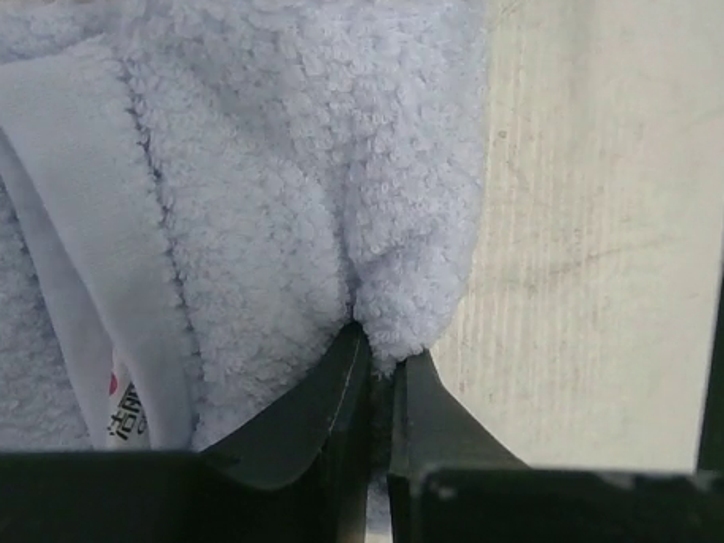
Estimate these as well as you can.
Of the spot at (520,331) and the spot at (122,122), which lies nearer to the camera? The spot at (122,122)
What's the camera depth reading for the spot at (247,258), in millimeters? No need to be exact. Around 121 mm
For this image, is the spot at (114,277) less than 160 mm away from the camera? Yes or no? Yes
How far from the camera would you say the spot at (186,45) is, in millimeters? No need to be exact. Around 112 mm
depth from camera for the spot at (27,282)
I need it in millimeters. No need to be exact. Around 119 mm
